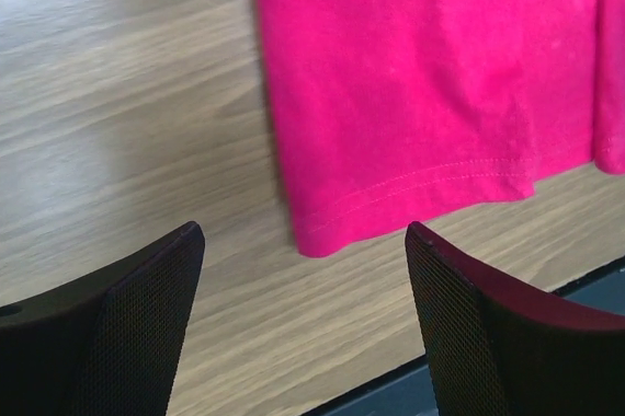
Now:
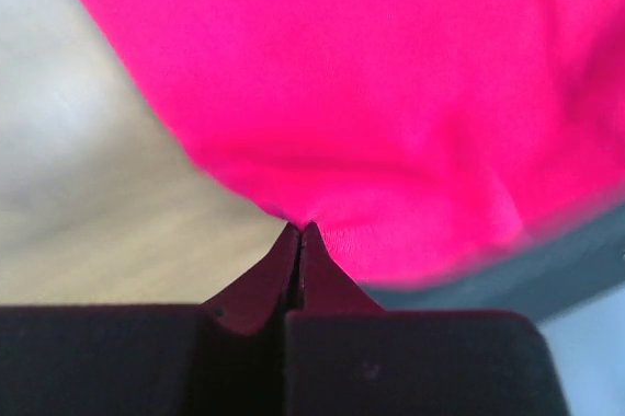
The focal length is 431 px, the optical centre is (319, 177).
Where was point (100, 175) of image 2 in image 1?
[221, 277]
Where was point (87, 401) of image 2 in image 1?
on the gripper
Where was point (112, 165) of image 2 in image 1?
[233, 269]
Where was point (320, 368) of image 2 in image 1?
on the gripper
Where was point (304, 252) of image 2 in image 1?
on the gripper
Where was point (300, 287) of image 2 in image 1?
on the gripper
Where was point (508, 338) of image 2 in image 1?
on the gripper
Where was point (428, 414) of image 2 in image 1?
on the gripper
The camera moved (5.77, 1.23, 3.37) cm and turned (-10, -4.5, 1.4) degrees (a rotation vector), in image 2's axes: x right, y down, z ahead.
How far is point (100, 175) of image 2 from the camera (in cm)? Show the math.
In image 1: (221, 277)
Lens distortion: small
Corrected for the turn = (221, 277) rotated by (10, 4.5, -1.4) degrees = (260, 201)
Shift in x = 260 - 100 = 160 px
Pixels from centre = 260 - 319 = -59 px
Depth = (focal length * move right - pixels from centre * move ahead) / shift = (431 * 5.77 - (-59) * 3.37) / 160 = (2486.87 - (-198.83)) / 160 = 2685.7 / 160 = 16.8 cm
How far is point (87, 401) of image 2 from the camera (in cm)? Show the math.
In image 1: it moves with the camera, so can't triangulate
Estimated depth: about 2.9 cm
